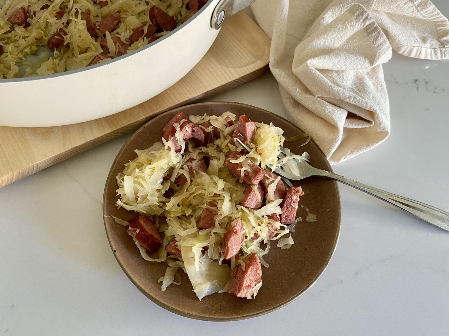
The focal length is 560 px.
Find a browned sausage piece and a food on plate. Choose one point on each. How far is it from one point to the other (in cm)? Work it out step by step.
Browned sausage piece: at (246, 277), depth ≈ 46.8 cm
Food on plate: at (210, 202), depth ≈ 50.5 cm
Difference across the image ≈ 6.8 cm
Depth difference = 50.5 - 46.8 = 3.7 cm
Distance = √(difference across the image² + depth difference²) = √(6.8² + 3.7²) = 7.7 cm
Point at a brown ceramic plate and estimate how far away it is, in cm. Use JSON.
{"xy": [280, 261], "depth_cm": 50.4}
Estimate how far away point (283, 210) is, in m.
0.51
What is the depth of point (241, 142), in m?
0.52
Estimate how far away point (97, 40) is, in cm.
59.6
